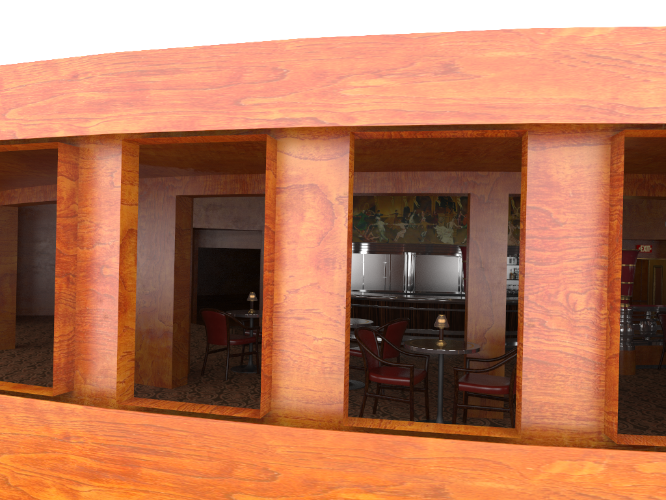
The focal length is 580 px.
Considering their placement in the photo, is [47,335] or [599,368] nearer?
[599,368]

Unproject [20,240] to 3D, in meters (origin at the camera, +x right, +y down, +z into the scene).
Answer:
(-6.83, -0.38, 12.61)

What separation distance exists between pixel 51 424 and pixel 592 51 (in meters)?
3.35

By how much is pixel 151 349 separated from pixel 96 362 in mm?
2953

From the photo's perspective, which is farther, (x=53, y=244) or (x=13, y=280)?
(x=53, y=244)

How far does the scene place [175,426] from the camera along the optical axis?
2.97 metres

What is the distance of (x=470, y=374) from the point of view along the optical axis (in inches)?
196

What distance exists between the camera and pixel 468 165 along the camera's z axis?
4.92 m

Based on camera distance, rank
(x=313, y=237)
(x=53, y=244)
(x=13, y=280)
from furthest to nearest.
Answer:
(x=53, y=244) → (x=13, y=280) → (x=313, y=237)

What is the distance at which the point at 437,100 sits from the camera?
8.85 ft

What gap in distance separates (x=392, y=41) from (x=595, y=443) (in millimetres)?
2166

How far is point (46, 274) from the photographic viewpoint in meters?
12.7

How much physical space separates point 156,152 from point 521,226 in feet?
10.0

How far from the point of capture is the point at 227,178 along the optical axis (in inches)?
231

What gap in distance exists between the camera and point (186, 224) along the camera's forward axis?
6.30 metres

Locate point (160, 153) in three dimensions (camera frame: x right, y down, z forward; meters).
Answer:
(-1.42, -0.85, 4.73)

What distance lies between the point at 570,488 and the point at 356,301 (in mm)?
9926

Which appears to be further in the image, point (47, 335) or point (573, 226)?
point (47, 335)

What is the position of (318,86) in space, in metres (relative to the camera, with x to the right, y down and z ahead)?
(-0.07, -0.83, 2.80)

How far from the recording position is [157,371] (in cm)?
620

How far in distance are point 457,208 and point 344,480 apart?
12.6 meters

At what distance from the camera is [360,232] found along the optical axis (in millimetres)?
14734

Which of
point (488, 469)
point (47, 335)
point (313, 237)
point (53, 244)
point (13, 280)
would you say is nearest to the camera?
point (488, 469)
